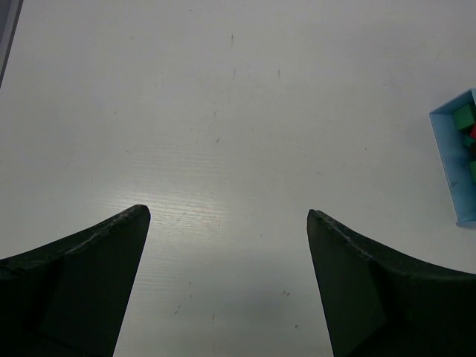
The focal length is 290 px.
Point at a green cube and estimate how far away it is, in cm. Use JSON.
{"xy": [463, 115], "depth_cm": 40.3}
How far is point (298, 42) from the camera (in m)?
0.429
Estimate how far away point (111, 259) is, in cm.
10.9
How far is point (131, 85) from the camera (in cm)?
39.2
